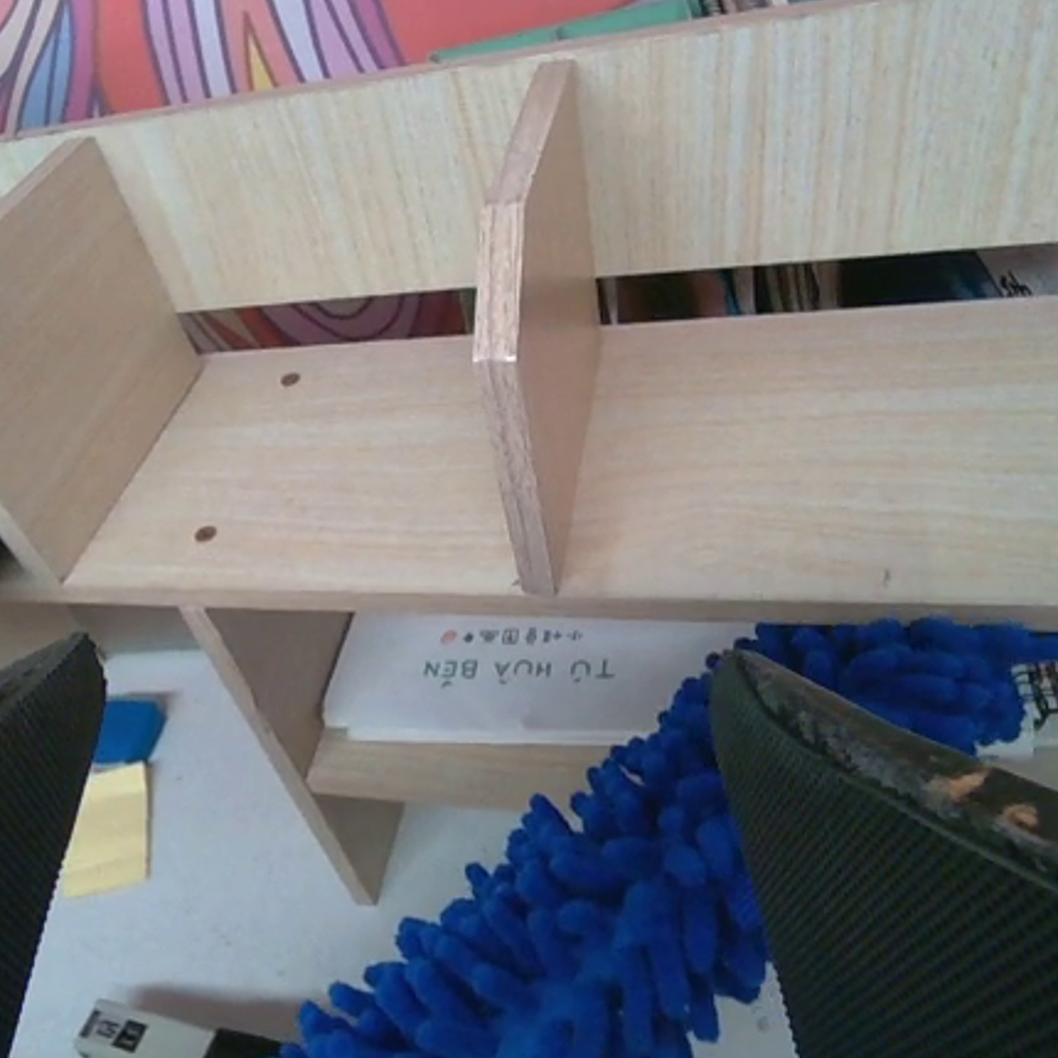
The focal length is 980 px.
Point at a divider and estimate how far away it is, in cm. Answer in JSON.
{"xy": [535, 338], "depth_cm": 26.3}
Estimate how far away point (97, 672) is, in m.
0.148
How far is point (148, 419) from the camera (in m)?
0.411
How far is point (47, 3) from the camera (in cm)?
61.5
